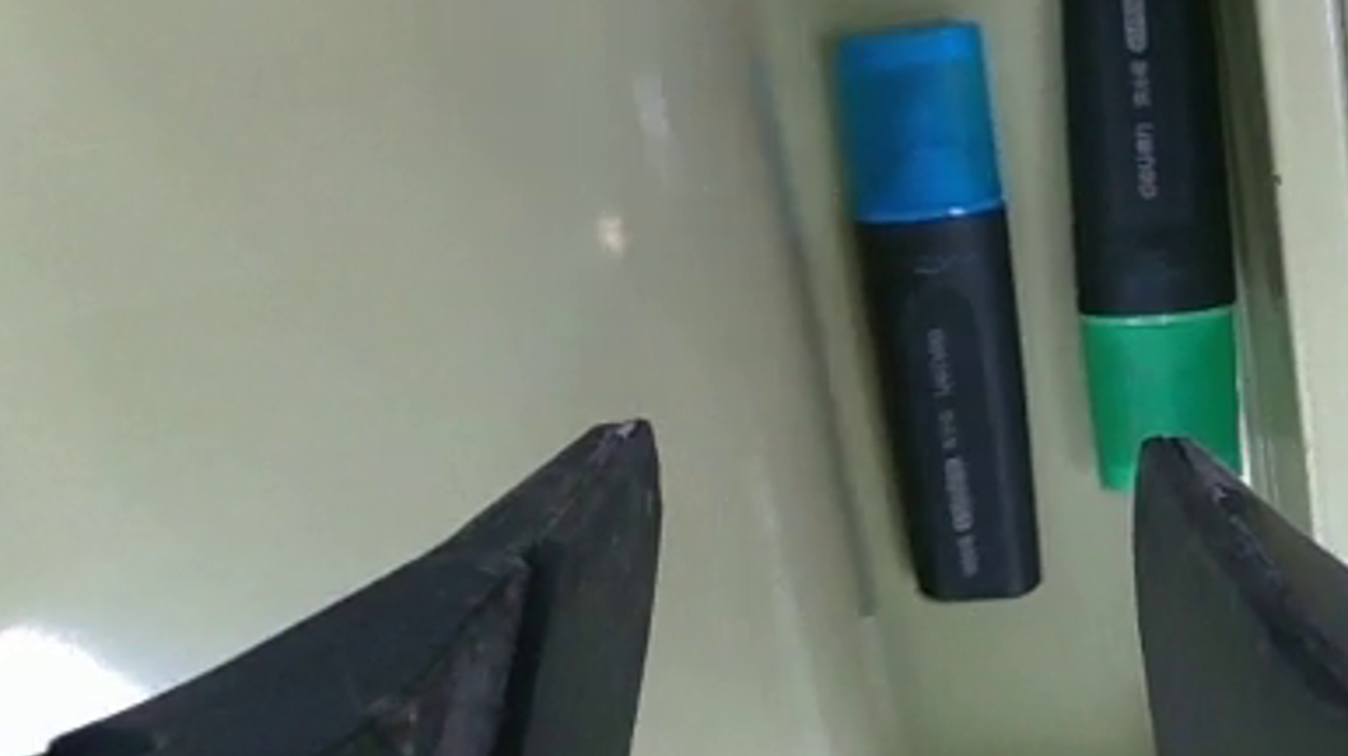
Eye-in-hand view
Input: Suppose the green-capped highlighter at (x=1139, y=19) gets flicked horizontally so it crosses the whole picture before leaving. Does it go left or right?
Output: left
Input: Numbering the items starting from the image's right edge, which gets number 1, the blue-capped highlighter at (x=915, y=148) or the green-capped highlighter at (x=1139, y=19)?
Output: the green-capped highlighter
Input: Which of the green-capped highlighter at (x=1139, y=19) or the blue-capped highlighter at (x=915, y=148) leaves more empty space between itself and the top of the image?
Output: the blue-capped highlighter
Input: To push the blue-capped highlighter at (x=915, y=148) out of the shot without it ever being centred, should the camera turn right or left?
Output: left
